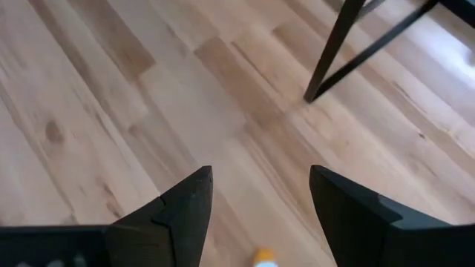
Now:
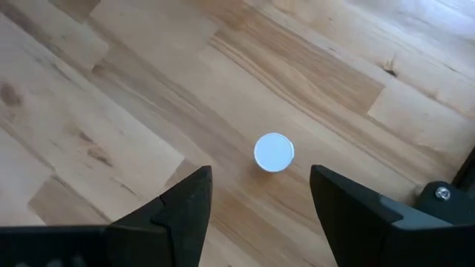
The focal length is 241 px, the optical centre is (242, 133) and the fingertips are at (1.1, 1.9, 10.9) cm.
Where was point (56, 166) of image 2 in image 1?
[75, 209]
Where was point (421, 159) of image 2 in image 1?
out of view
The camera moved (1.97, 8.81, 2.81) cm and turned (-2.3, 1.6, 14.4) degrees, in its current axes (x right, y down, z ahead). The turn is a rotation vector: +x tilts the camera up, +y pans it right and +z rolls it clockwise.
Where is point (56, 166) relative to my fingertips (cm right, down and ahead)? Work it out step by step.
Same point in image 1: (75, 209)
Lens distortion: small
With the camera's turn undone = (75, 209) rotated by (2.3, -1.6, -14.4) degrees = (91, 240)
Disparity in y = 240 - 166 = 74 px
Pixels from centre = 240 - 133 = 107 px
Depth = (focal length * move down - pixels from centre * move ahead) / disparity = (241 * 8.81 - 107 * 2.81) / 74 = (2123.21 - 300.67) / 74 = 1822.54 / 74 = 24.6 cm
Right of the camera ≈ -19.3 cm
Down from the camera ≈ 3.5 cm
From the fingertips = (right, down, depth) - fingertips = (-19.3, 3.5, 24.6) - (1.1, 1.9, 10.9) = (-20.4, 1.6, 13.7) cm
Is that point where the fingertips would close? no
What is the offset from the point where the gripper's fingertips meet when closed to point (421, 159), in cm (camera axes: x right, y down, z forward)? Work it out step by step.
Same point in image 1: out of view, so can't triangulate
Depth by eye ≈ 21.0 cm
Right of the camera ≈ 15.8 cm
Down from the camera ≈ 2.4 cm
From the fingertips = (right, down, depth) - fingertips = (15.8, 2.4, 21.0) - (1.1, 1.9, 10.9) = (14.7, 0.5, 10.1) cm
Is that point where the fingertips would close? no
